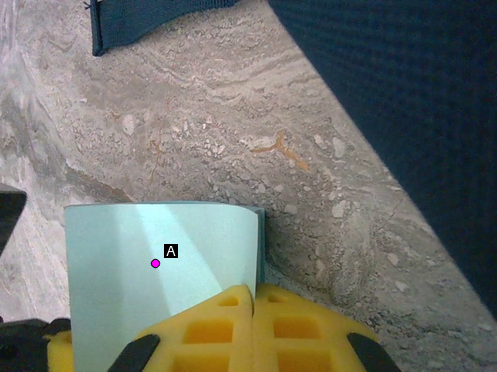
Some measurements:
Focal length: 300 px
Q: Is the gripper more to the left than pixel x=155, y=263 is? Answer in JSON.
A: {"answer": false}
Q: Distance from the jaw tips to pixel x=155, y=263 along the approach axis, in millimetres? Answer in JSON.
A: {"answer_mm": 25}
